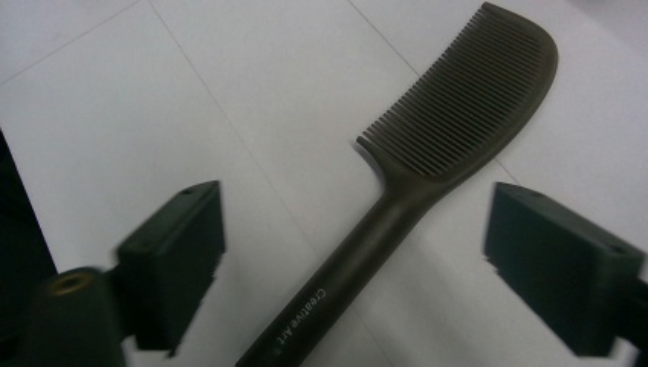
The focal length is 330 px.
Of the spot at (361, 92) and the spot at (469, 265), the shallower in depth is the spot at (469, 265).
Measured from the camera, the spot at (625, 109) is 153 millimetres away.
Of the spot at (149, 83) and the spot at (358, 198), the lower depth value goes to the spot at (358, 198).
The camera is separated from the spot at (272, 344) by 122 millimetres.
